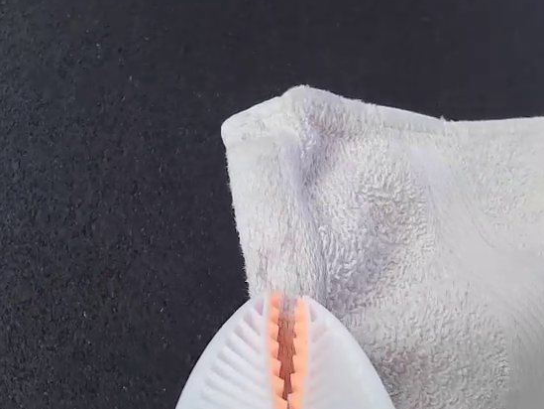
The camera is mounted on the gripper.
For the spot at pixel (34,50) versus the spot at pixel (460,241), the deeper object is the spot at pixel (34,50).
For the spot at pixel (115,234) versus the spot at pixel (484,343), the deeper object is the spot at pixel (115,234).
Going straight from the spot at pixel (396,163) to the spot at pixel (34,50) covers 14.6 cm.
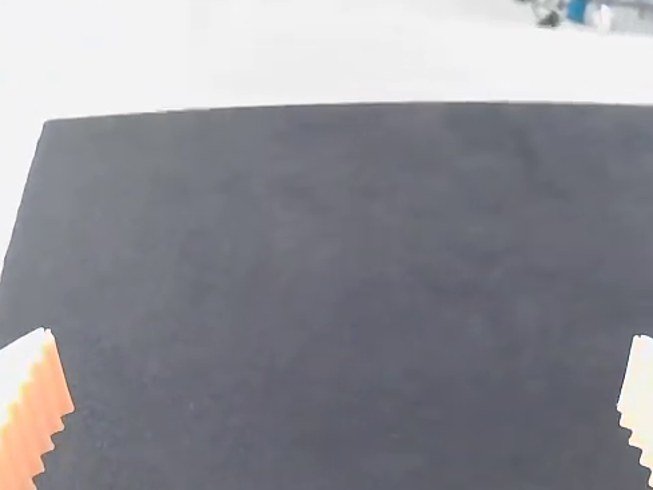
For the spot at pixel (584,220) versus the spot at pixel (568,479), the deeper object is the spot at pixel (584,220).
For the spot at pixel (63,90) versus the spot at pixel (448,283), the deeper object is the spot at pixel (63,90).
Going straight from the spot at pixel (448,283) to the spot at pixel (369,231) covers 9.2 cm.
